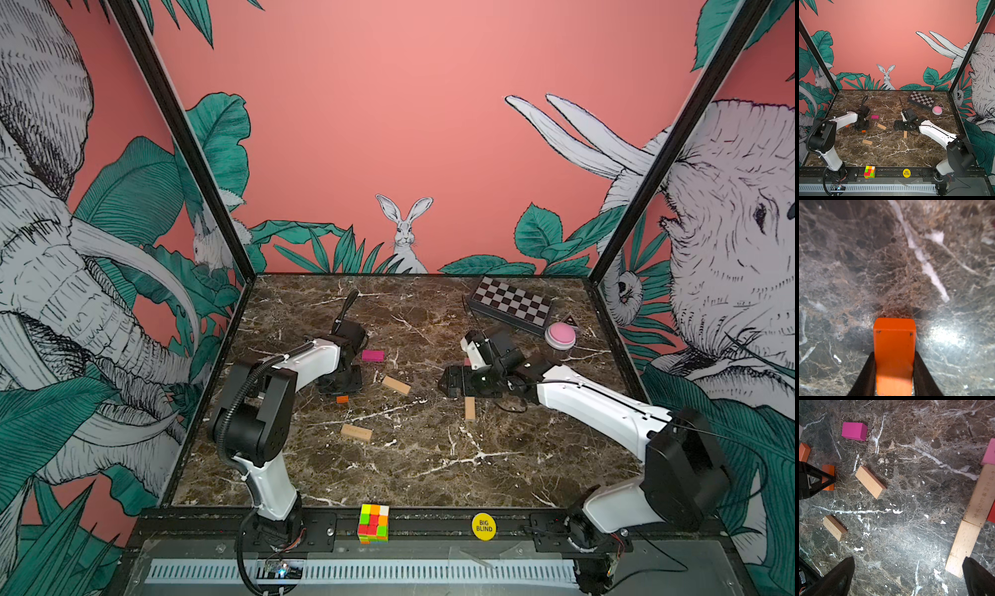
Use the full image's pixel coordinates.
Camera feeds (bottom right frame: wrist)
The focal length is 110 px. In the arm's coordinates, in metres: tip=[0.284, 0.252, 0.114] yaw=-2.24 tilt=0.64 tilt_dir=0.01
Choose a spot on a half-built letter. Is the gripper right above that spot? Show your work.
Half-built letter: pixel (985, 495)
Spot straight below the gripper: (933, 533)
Gap right in the picture ≈ 0.071 m
Gap up in the picture ≈ 0.057 m
Picture right, in the arm's axes = (cos(yaw), sin(yaw)) = (cos(-2.24), sin(-2.24)) = (-0.620, -0.784)
Picture up, in the arm's axes = (-sin(yaw), cos(yaw)) = (0.784, -0.620)
Move = gap right × picture right + gap up × picture up = 0.071 × (-0.620, -0.784) + 0.057 × (0.784, -0.620) = (0.001, -0.091) m
Goal = tip + move = (0.284, 0.252) + (0.001, -0.091) = (0.285, 0.161) m
Distance to move = √(0.001² + (-0.091)²) = 0.091 m
Lined up (within 0.02 m)? 0.091 ≥ 0.02, so no
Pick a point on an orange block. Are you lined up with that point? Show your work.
Orange block: pixel (828, 468)
Spot straight below the gripper: (933, 533)
Gap right in the picture ≈ -0.255 m
Gap up in the picture ≈ 0.124 m
Picture right, in the arm's axes = (cos(yaw), sin(yaw)) = (cos(-2.24), sin(-2.24)) = (-0.620, -0.784)
Picture up, in the arm's axes = (-sin(yaw), cos(yaw)) = (0.784, -0.620)
Move = gap right × picture right + gap up × picture up = -0.255 × (-0.620, -0.784) + 0.124 × (0.784, -0.620) = (0.255, 0.123) m
Goal = tip + move = (0.284, 0.252) + (0.255, 0.123) = (0.539, 0.375) m
Distance to move = √(0.255² + 0.123²) = 0.283 m
Lined up (within 0.02 m)? 0.283 ≥ 0.02, so no
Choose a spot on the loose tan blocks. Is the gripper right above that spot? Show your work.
Loose tan blocks: pixel (870, 481)
Spot straight below the gripper: (933, 533)
Gap right in the picture ≈ -0.120 m
Gap up in the picture ≈ 0.086 m
Picture right, in the arm's axes = (cos(yaw), sin(yaw)) = (cos(-2.24), sin(-2.24)) = (-0.620, -0.784)
Picture up, in the arm's axes = (-sin(yaw), cos(yaw)) = (0.784, -0.620)
Move = gap right × picture right + gap up × picture up = -0.120 × (-0.620, -0.784) + 0.086 × (0.784, -0.620) = (0.142, 0.041) m
Goal = tip + move = (0.284, 0.252) + (0.142, 0.041) = (0.426, 0.293) m
Distance to move = √(0.142² + 0.041²) = 0.148 m
Lined up (within 0.02 m)? 0.148 ≥ 0.02, so no
